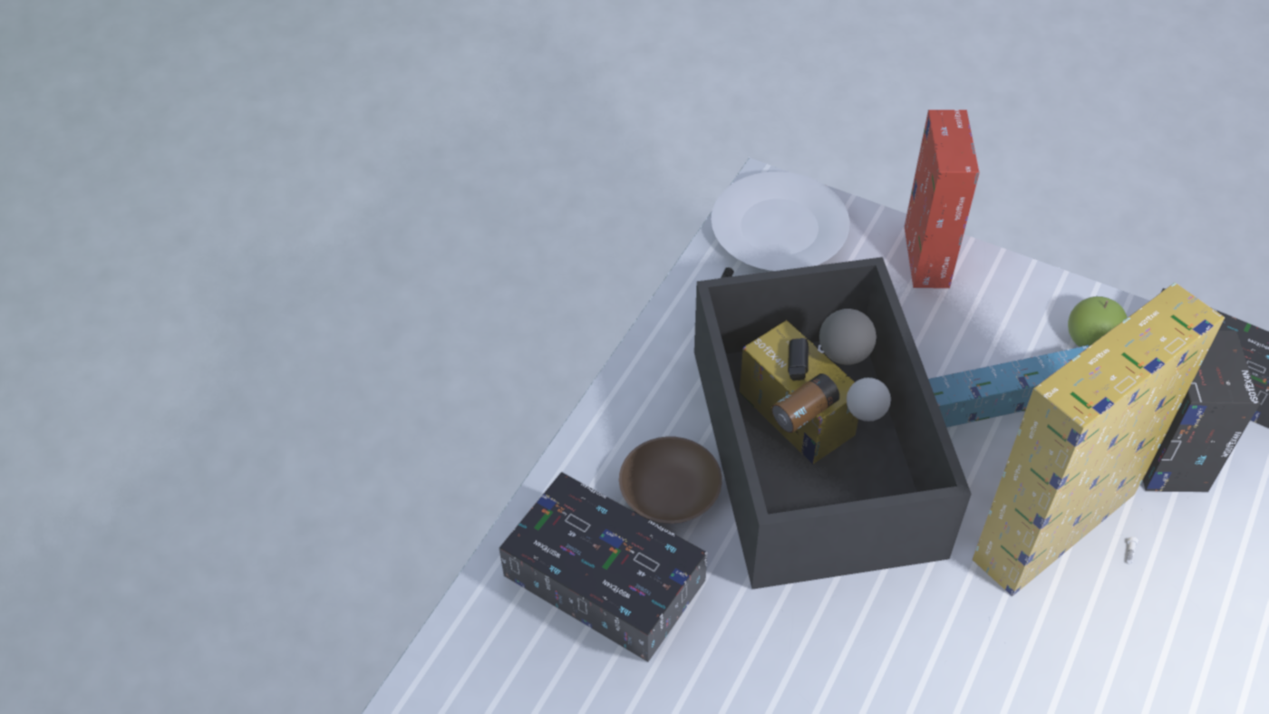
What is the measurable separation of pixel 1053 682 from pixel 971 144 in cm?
56.0

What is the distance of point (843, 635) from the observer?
4.310 ft

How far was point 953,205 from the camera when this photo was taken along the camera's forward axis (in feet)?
4.842

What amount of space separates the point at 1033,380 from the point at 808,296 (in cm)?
25.0

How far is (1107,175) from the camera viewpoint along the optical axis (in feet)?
8.503

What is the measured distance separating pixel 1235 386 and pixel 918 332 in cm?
35.3

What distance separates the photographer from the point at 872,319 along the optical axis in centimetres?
148.8

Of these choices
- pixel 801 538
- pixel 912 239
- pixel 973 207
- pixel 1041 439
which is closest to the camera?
pixel 1041 439

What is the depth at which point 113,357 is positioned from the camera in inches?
92.41

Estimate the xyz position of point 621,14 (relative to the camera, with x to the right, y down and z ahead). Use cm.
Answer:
(-2.8, -72.2, 290.4)

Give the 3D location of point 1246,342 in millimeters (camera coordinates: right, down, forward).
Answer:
(642, -16, 1443)

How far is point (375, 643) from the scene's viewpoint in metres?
2.010

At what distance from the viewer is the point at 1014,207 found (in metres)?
2.542

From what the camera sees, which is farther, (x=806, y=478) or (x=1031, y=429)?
(x=806, y=478)

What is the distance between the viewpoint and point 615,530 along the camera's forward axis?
1.323 meters

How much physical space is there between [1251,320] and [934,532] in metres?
1.328

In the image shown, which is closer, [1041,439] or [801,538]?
[1041,439]
